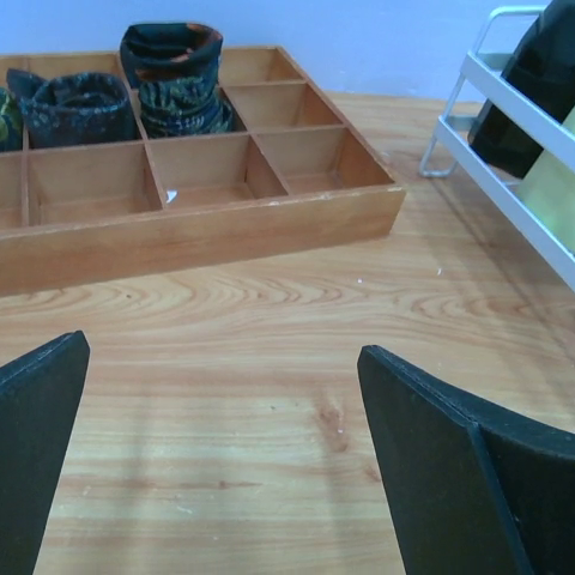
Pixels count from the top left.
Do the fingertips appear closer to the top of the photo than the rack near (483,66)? no
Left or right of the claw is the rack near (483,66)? right
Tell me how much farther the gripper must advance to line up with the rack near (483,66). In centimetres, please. 25.7 centimetres
